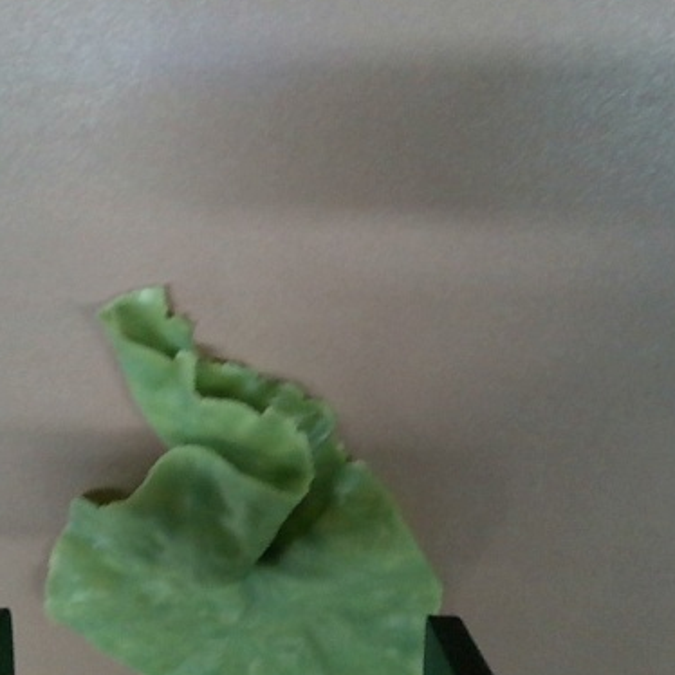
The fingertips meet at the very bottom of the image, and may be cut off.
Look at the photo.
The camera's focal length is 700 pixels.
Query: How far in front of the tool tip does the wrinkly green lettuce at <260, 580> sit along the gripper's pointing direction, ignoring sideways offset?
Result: 3.3 centimeters
